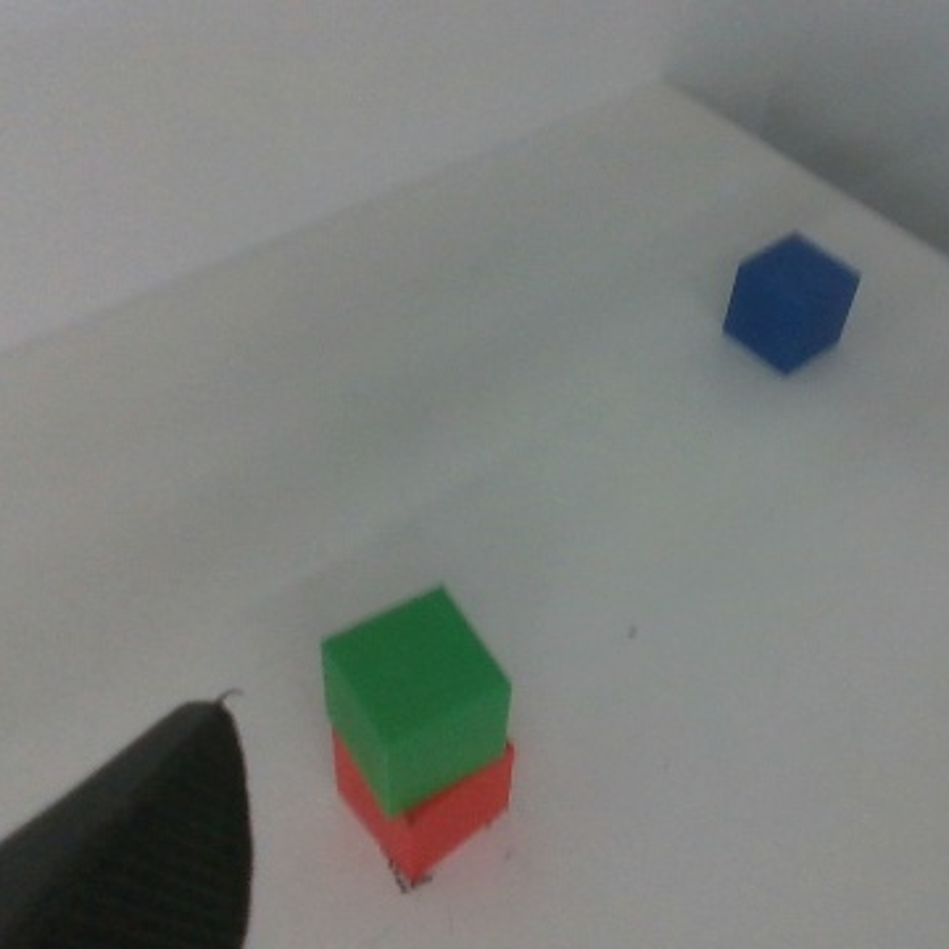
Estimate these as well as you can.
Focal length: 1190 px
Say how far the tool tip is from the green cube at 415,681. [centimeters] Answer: About 31.4 cm
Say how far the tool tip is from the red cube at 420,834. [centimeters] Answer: About 36.0 cm
